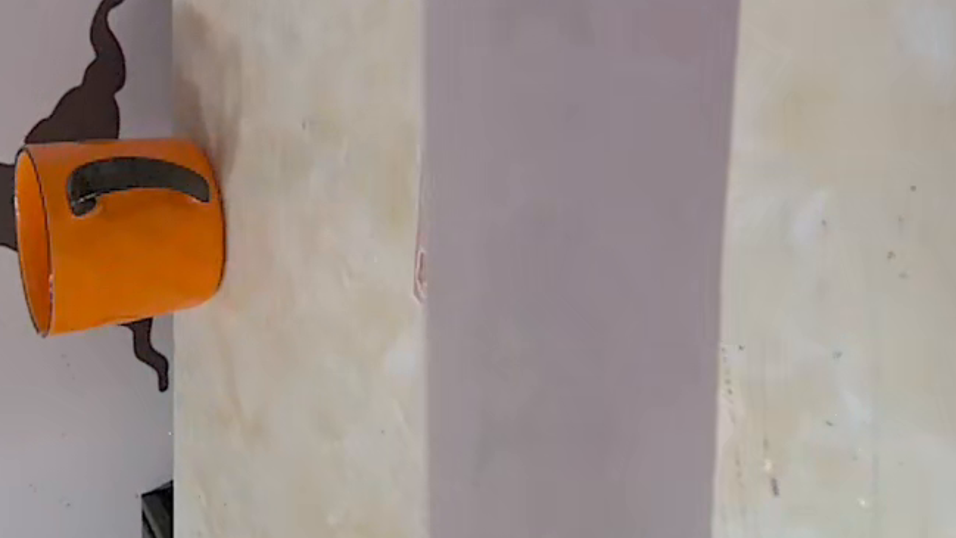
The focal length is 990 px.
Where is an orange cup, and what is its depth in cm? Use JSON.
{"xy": [114, 205], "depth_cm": 45.5}
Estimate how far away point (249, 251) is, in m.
0.468
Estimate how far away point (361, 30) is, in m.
0.350
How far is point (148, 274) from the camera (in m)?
0.468
